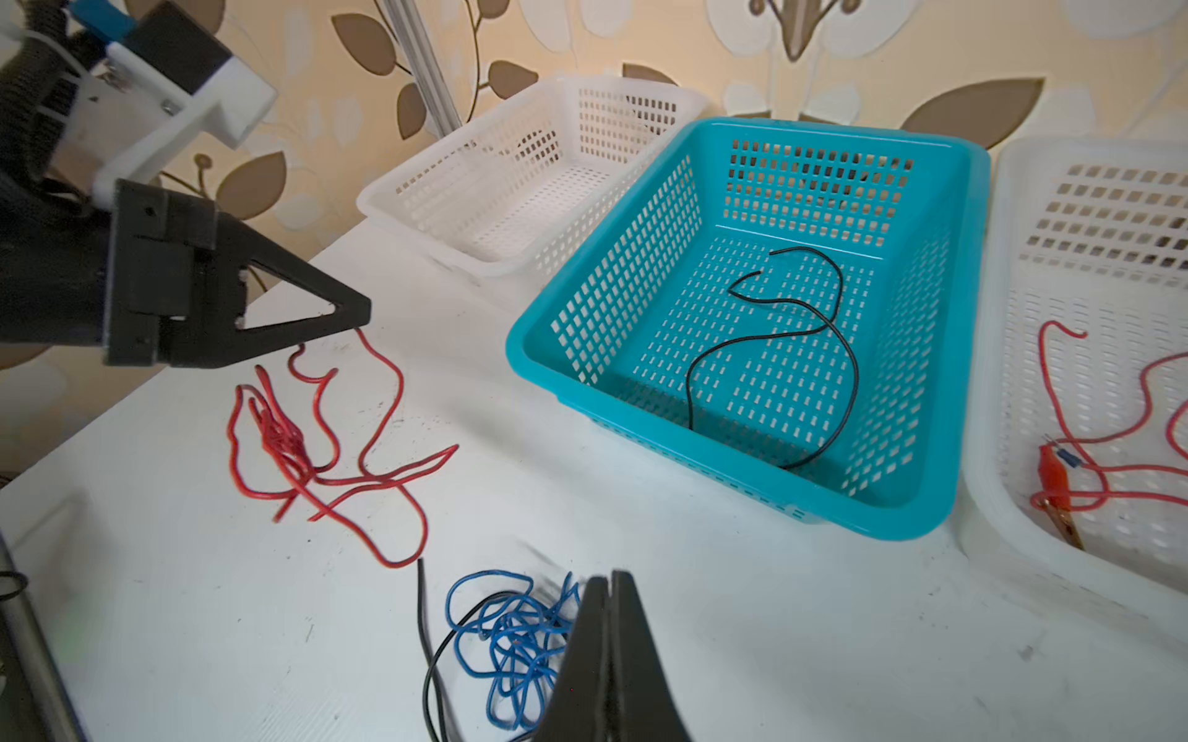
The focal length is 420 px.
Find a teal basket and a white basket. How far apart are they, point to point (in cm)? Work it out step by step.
Teal basket: pixel (748, 189), depth ≈ 45.3 cm
White basket: pixel (509, 191), depth ≈ 62.6 cm
Difference across the image ≈ 30.6 cm
Depth difference = 62.6 - 45.3 = 17.3 cm
Total distance = √(difference across the image² + depth difference²) = √(30.6² + 17.3²) = 35.2 cm
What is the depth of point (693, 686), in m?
0.244
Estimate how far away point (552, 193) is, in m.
0.607
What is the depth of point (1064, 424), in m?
0.294
